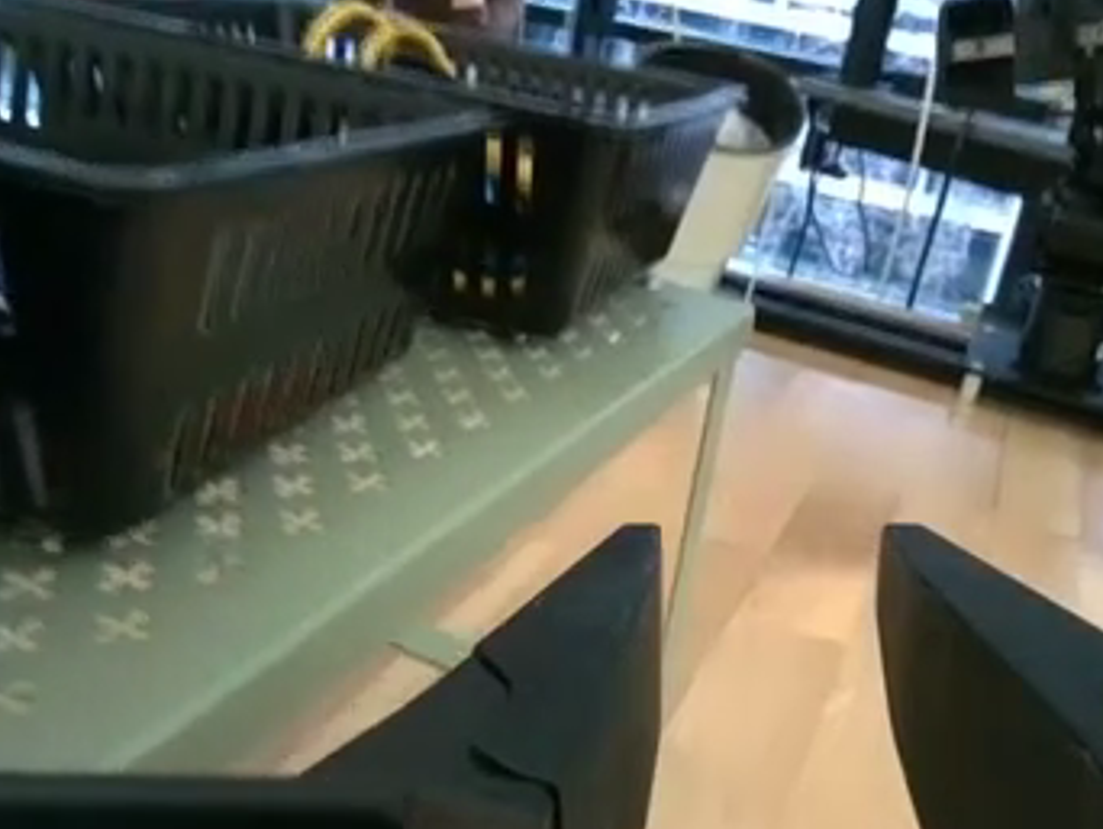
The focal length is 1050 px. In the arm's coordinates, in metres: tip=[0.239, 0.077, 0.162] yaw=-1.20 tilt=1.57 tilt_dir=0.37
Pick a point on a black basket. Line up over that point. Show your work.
Black basket: pixel (156, 285)
Where the gripper would land: below the image
Offset right in the image ≈ -0.080 m
Offset up in the image ≈ 0.037 m
Image right, in the arm's axes = (cos(yaw), sin(yaw)) = (cos(-1.20), sin(-1.20)) = (0.362, -0.932)
Image up, in the arm's axes = (-sin(yaw), cos(yaw)) = (0.932, 0.362)
Move = offset right · image right + offset up · image up = -0.080 · (0.362, -0.932) + 0.037 · (0.932, 0.362) = (0.006, 0.088) m
Goal = tip + move = (0.239, 0.077) + (0.006, 0.088) = (0.245, 0.165) m
Length of the move = √(0.006² + 0.088²) = 0.088 m
Lined up already (within 0.02 m)? 0.088 ≥ 0.02, so no
